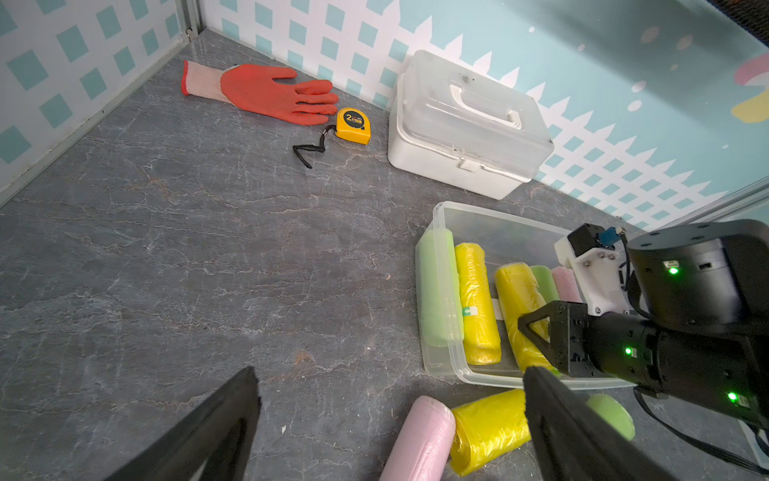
Pushing the storage box seen at 468,131 to the pink roll seen at 417,458 moves it, in depth from the camera, closer
As the camera sees it, getting the pink roll seen at 417,458 to the bright green roll seen at 431,306 takes a move of 24 mm right, 110 mm up and 72 mm forward.
For the storage box seen at 468,131 versus the bright green roll seen at 431,306 in the camera frame, the vertical direction is up.
